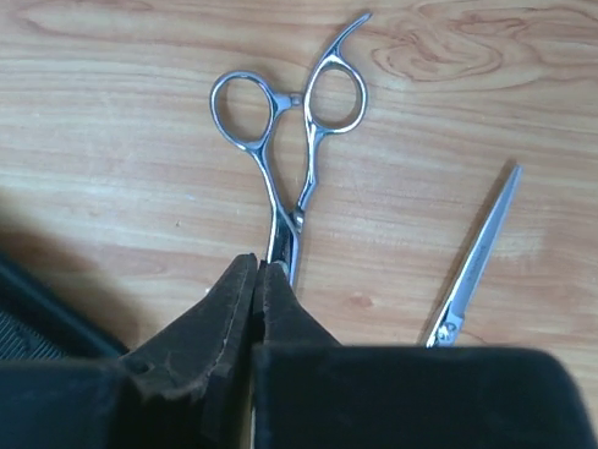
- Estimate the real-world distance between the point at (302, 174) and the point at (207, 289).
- 6.3cm.
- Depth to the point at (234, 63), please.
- 18.5cm.
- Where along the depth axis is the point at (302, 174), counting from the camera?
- 20.0cm.
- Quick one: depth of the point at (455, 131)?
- 19.5cm.
